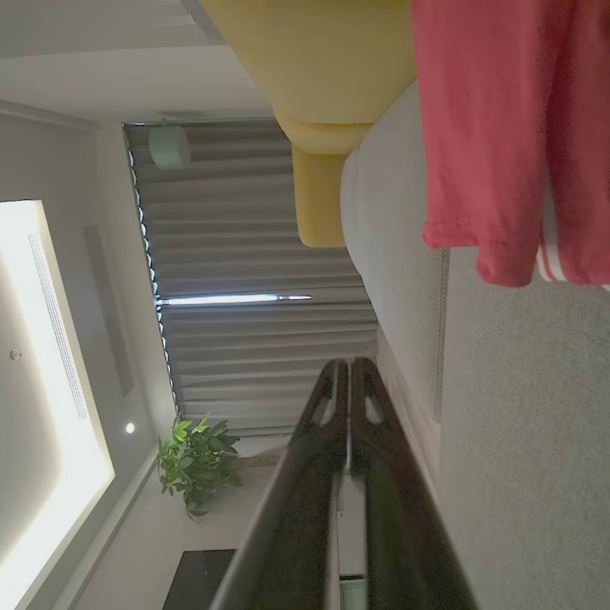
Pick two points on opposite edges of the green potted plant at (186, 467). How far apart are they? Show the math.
Physical size ≈ 59.8 cm
Endpoints: (158, 471), (234, 463)
Size in pixels = √((234 − 158)² + (471 − 463)²) = 76 px
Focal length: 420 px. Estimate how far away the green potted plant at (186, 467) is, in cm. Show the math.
Depth = focal length × physical size / size in pixels = 420 × 59.8 / 76 = 330.5 cm
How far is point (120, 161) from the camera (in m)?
3.28
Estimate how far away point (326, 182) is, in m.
2.61
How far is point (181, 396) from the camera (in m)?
4.08
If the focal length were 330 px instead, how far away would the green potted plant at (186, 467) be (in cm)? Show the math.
Depth = focal length × physical size / size in pixels = 330 × 59.8 / 76 = 259.7 cm
